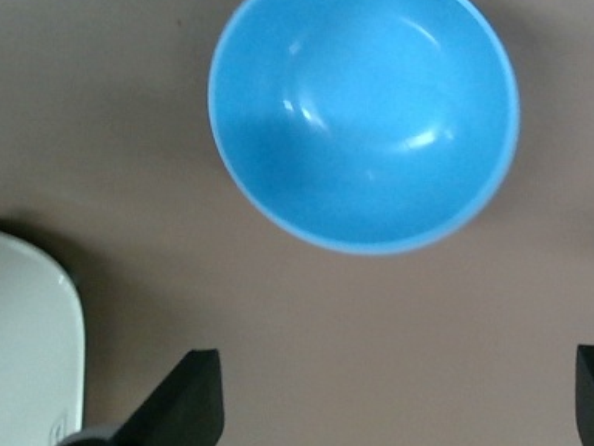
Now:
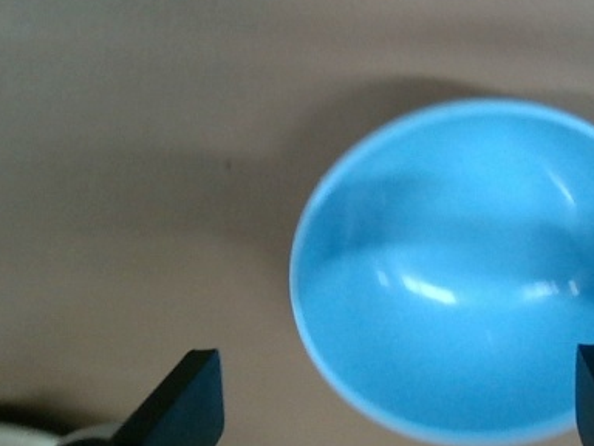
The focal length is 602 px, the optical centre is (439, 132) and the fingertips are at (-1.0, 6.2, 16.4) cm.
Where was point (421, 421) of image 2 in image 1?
[320, 233]
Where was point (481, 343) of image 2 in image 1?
[360, 174]
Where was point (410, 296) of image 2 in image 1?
[308, 125]
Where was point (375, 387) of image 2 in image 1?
[285, 206]
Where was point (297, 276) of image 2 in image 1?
[215, 106]
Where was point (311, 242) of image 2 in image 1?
[225, 72]
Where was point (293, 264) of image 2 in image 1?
[211, 92]
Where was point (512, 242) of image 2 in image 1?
[386, 90]
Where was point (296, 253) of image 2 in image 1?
[213, 81]
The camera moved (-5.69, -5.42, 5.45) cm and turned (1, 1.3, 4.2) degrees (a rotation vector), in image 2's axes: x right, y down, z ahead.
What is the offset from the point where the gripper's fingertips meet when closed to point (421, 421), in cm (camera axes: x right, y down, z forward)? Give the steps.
In image 1: (320, 233)
Lens distortion: small
With the camera's turn undone = (320, 233) rotated by (-1, -1.3, -4.2) degrees = (314, 253)
Shift in y = 253 - 421 = -168 px
Pixels from centre = 253 - 132 = 121 px
Depth = (focal length * move down - pixels from centre * move ahead) / shift = (602 * (-5.42) - 121 * 5.45) / (-168) = (-3262.84 - 659.45) / (-168) = -3922.29 / (-168) = 23.3 cm
Right of the camera = (x - centre x) * depth / focal length = (421 - 439) * 23.3 / 602 = -0.7 cm
Down from the camera = (y - centre y) * depth / focal length = (421 - 132) * 23.3 / 602 = 11.2 cm
From the fingertips = (right, down, depth) - fingertips = (-0.7, 11.2, 23.3) - (-1.0, 6.2, 16.4) = (0.3, 5.0, 6.9) cm
Between the fingers? no
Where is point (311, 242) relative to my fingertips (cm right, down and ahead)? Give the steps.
In image 1: (225, 72)
Lens distortion: small
With the camera's turn undone = (225, 72) rotated by (-1, -1.3, -4.2) degrees = (206, 99)
Shift in y = 99 - 242 = -143 px
Pixels from centre = 99 - 132 = -33 px
Depth = (focal length * move down - pixels from centre * move ahead) / shift = (602 * (-5.42) - (-33) * 5.45) / (-143) = (-3262.84 - (-179.85)) / (-143) = -3082.99 / (-143) = 21.6 cm
Right of the camera = (x - centre x) * depth / focal length = (311 - 439) * 21.6 / 602 = -4.6 cm
Down from the camera = (y - centre y) * depth / focal length = (242 - 132) * 21.6 / 602 = 3.9 cm
From the fingertips = (right, down, depth) - fingertips = (-4.6, 3.9, 21.6) - (-1.0, 6.2, 16.4) = (-3.6, -2.3, 5.2) cm
Between the fingers? no
